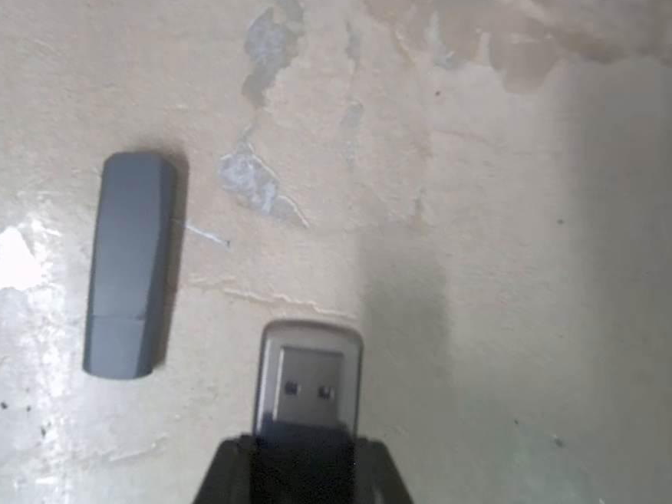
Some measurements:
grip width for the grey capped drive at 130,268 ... 21 mm
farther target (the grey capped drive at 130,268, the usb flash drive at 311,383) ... the grey capped drive
